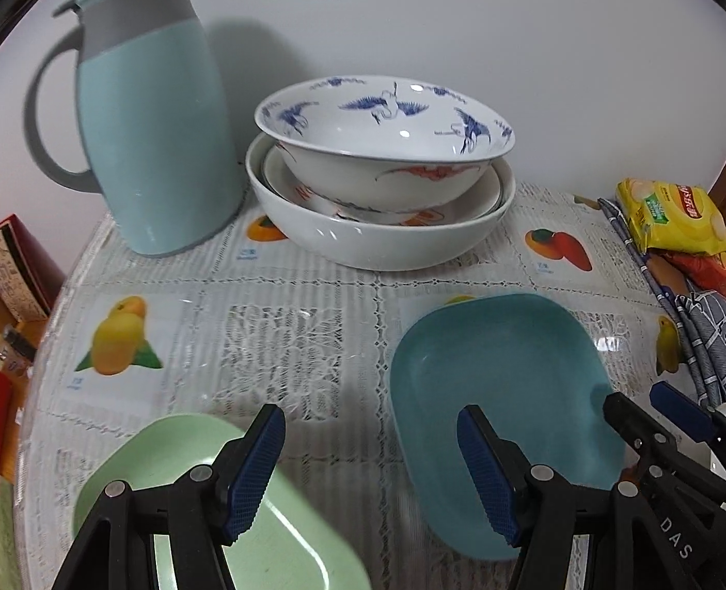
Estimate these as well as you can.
Prompt: Work out how far the spot at pixel (516, 259) is from the camera's viewpoint. Measure in cm. Tell me briefly.
Response: Its depth is about 24.9 cm.

Prompt: Please verify whether the lens is less than 10 cm from the spot at pixel (416, 245). (Y/N)
Response: N

Prompt: For the spot at pixel (586, 237) and the spot at pixel (357, 538), which is farther from the camera? Tell me briefly.
Response: The spot at pixel (586, 237) is the more distant one.

Prompt: 10 cm: is the spot at pixel (212, 341) farther than that from the camera? (Y/N)
Response: Y

Prompt: I'd like the distance from the camera to the spot at pixel (367, 517). Measure in cm. Tell me briefly.
Response: Somewhere near 13.3 cm.

Prompt: Give me the depth of the spot at pixel (204, 326). Measure in cm. Tell me briefly.
Response: I'd estimate 19.3 cm.

